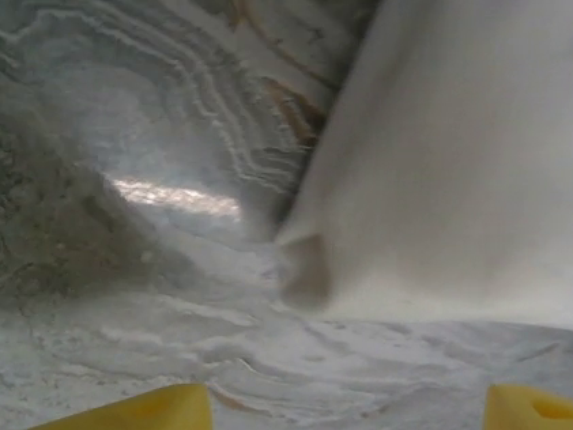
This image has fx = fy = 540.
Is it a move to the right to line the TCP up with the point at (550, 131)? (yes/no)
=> yes
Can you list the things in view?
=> I can see a pale cloth-like item, a swirly marble-patterned surface and the two yellow tips of my gripper.
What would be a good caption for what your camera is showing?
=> A gripper's view of an off-white item lying on a grey marbled surface.
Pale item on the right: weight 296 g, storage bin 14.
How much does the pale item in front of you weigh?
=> The pale item weighs 296 g.
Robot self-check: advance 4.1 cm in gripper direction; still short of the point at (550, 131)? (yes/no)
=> no
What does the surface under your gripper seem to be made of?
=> Polished marble or similar stone
